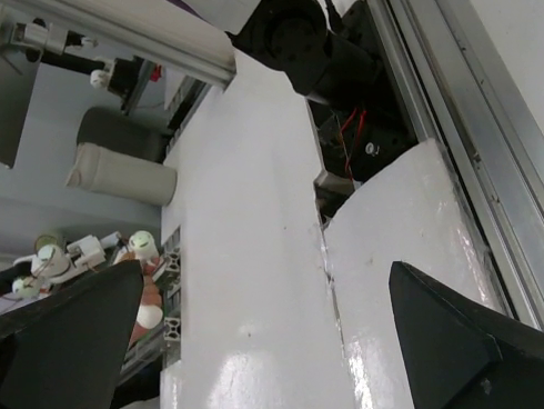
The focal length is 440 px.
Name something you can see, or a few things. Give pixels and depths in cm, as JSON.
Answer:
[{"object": "metal rail", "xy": [493, 163], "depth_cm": 30.1}]

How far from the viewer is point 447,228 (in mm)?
305

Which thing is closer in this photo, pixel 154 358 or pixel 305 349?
pixel 305 349

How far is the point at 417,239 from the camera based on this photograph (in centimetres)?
32.6

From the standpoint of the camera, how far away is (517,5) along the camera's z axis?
30.8 centimetres

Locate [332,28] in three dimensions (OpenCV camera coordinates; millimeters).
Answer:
(65, -189, 469)

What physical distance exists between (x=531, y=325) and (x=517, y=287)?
2.4 centimetres

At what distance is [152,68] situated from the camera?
1.26 metres

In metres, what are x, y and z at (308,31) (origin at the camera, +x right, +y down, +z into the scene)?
(0.028, -0.134, 0.340)

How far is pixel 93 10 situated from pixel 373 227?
0.50 m

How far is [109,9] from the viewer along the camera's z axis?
618 millimetres

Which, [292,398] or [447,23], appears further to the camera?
[292,398]

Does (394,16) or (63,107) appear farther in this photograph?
(63,107)

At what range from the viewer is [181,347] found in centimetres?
67.8

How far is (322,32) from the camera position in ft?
1.14

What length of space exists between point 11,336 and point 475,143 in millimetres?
316

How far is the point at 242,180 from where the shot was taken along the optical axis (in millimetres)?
622

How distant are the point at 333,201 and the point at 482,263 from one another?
0.19m
